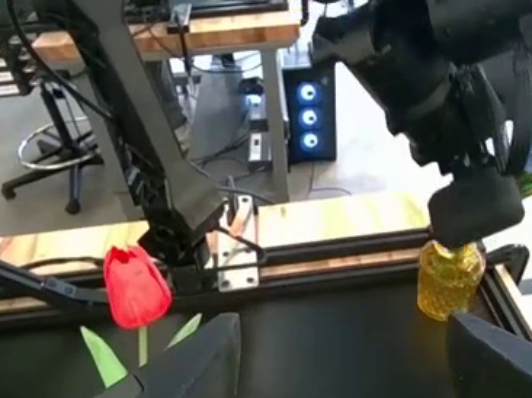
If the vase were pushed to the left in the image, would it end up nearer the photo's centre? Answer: yes
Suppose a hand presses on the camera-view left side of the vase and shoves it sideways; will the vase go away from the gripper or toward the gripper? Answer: away from the gripper
